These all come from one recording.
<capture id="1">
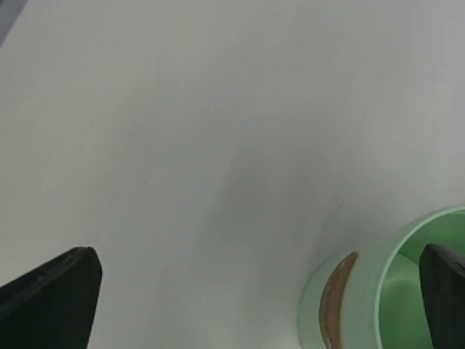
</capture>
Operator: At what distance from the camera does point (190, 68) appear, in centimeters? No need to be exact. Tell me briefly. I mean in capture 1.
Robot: About 41 centimetres.
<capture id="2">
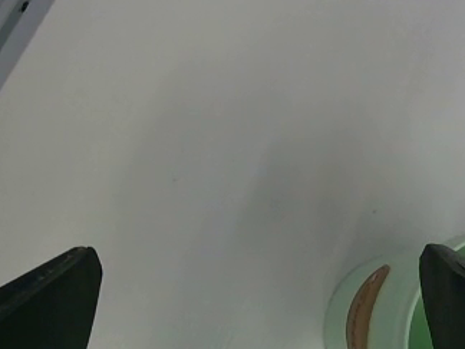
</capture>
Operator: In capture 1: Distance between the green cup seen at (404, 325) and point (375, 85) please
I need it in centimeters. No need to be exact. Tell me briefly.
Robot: approx 18 centimetres
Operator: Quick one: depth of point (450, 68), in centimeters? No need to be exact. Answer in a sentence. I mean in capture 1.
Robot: That's 43 centimetres.
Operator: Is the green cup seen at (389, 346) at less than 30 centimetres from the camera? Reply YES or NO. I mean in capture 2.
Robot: YES
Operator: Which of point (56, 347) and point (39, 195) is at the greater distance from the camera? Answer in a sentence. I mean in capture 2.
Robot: Point (39, 195), it's more distant.
